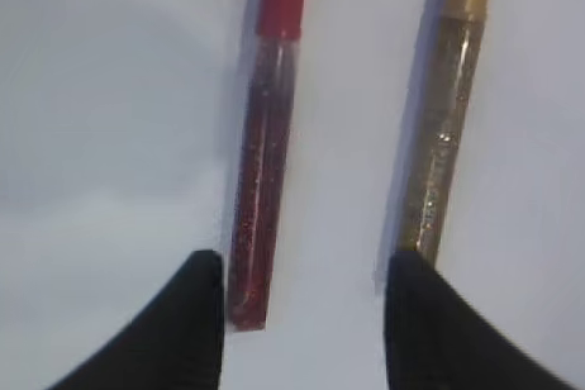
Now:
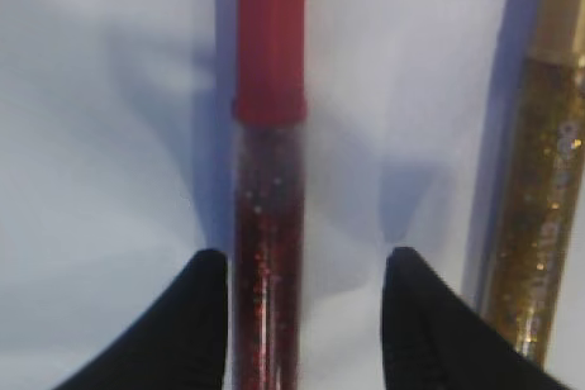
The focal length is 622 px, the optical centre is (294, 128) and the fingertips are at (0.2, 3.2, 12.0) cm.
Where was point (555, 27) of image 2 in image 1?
out of view
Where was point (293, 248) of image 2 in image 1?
[284, 125]
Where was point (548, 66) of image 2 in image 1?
[450, 19]
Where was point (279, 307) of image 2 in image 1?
[271, 166]
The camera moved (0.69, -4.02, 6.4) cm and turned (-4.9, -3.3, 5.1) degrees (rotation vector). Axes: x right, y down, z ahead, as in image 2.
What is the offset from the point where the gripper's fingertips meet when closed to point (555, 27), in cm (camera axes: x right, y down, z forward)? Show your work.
Match in image 1: out of view, so can't triangulate
Estimated depth ~ 10.9 cm
Right of the camera = (x - centre x) * depth / focal length = (555 - 294) * 10.9 / 622 = 4.6 cm
Down from the camera = (y - centre y) * depth / focal length = (27 - 128) * 10.9 / 622 = -1.8 cm
Offset = (right, down, depth) - fingertips = (4.6, -1.8, 10.9) - (0.2, 3.2, 12.0) = (4.4, -5.0, -1.1) cm
Between the fingers? no
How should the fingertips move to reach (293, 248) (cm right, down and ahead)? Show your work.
Match in image 1: (284, 125)
Lens distortion: small
Corrected for the turn = (284, 125) rotated by (4.9, 3.3, -5.1) degrees = (317, 71)
Parallax in y = 71 - 248 = -177 px
Pixels from centre = 71 - 128 = -57 px
Depth = (focal length * move down - pixels from centre * move ahead) / parallax = (622 * (-4.02) - (-57) * 6.4) / (-177) = (-2500.44 - (-364.8)) / (-177) = -2135.64 / (-177) = 12.1 cm
Right of the camera = (x - centre x) * depth / focal length = (293 - 294) * 12.1 / 622 = 0.0 cm
Down from the camera = (y - centre y) * depth / focal length = (248 - 128) * 12.1 / 622 = 2.3 cm
Offset = (right, down, depth) - fingertips = (0.0, 2.3, 12.1) - (0.2, 3.2, 12.0) = (-0.2, -0.9, 0.1) cm
Between the fingers? yes
